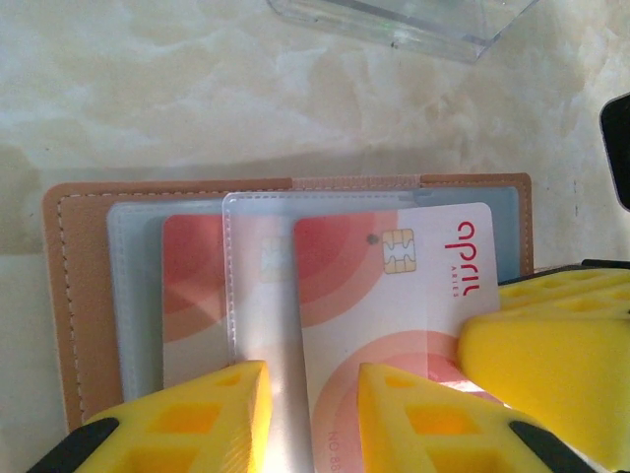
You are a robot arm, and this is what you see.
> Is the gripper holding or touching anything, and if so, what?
The yellow fingers are over the cards and their holder, but it isn't clear whether they are touching or gripping anything.
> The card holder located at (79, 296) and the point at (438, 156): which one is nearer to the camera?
Looks like the card holder located at (79, 296).
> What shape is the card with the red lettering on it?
Rectangular with rounded corners
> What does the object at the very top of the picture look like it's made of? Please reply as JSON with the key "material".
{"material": "clear plastic"}
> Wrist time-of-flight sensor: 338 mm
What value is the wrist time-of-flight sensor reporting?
338 mm
